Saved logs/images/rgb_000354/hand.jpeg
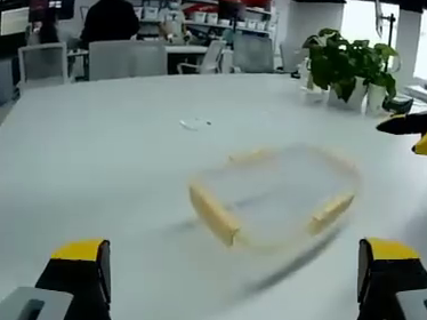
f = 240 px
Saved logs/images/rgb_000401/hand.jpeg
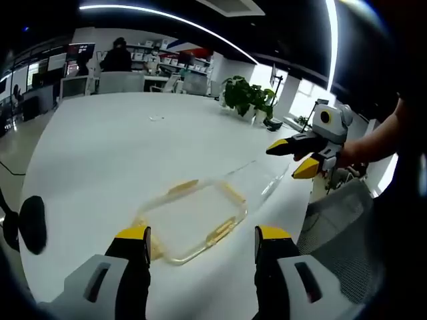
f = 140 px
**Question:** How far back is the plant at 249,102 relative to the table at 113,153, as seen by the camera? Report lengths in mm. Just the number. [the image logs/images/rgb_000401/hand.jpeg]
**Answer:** 514

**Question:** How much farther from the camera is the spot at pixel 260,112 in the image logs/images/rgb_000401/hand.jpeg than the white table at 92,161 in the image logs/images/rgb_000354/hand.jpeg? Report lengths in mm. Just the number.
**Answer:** 478

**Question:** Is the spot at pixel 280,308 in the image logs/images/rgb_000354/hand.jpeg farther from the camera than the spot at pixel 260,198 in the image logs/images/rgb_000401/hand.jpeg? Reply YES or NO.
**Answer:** NO

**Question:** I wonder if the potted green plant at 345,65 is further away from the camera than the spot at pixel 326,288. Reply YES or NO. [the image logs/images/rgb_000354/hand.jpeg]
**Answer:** YES

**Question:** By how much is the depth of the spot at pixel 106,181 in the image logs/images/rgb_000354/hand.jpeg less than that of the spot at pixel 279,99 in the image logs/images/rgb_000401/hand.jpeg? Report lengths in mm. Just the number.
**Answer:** 4669

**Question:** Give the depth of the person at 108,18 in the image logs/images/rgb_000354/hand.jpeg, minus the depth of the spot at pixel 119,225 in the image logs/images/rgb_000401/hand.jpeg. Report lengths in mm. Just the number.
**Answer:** 1697

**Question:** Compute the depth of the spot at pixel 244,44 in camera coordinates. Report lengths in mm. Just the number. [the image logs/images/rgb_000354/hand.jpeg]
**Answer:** 2422

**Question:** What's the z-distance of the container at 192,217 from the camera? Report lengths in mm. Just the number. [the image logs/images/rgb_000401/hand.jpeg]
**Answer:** 214

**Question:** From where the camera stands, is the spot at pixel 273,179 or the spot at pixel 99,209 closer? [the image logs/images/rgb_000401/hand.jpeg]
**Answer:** spot at pixel 99,209

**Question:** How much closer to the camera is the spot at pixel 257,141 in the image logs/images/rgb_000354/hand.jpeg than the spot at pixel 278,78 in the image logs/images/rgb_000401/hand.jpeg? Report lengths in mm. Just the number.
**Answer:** 1434

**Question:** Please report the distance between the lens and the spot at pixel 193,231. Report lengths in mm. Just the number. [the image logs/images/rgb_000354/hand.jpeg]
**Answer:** 256

